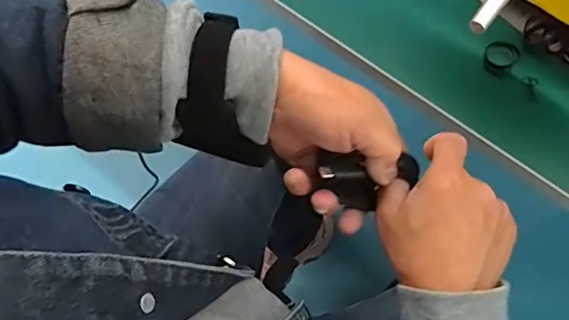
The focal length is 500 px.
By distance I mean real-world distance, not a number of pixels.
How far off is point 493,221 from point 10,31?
0.912 ft

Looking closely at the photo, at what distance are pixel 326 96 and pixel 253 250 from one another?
13.91 inches

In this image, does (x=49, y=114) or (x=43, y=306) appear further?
(x=49, y=114)

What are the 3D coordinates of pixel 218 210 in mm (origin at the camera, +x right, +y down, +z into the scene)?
(-71, 56, 554)

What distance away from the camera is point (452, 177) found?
0.940ft

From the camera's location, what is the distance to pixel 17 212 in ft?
0.72

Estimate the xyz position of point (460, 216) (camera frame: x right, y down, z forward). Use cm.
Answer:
(10.2, 3.2, 27.7)

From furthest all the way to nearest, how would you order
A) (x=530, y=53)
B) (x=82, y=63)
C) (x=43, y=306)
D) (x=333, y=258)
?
(x=333, y=258)
(x=530, y=53)
(x=82, y=63)
(x=43, y=306)

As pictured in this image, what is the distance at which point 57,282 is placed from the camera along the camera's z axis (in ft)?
0.61

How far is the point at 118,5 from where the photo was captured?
0.28 meters

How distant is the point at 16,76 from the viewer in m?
0.27

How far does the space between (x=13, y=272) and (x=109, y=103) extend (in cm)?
12.4

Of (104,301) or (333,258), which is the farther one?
(333,258)

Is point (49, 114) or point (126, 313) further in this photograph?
point (49, 114)

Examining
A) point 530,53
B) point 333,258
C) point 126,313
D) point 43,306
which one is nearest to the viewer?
point 43,306

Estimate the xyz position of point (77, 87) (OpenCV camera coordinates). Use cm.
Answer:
(-10.7, -3.8, 27.5)

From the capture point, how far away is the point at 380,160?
0.942 feet

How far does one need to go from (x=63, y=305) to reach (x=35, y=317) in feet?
0.04

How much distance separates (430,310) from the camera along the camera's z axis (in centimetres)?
26.3

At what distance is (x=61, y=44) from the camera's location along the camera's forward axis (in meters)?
0.27

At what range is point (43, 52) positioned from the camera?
273 millimetres

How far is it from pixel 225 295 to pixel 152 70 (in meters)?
0.15
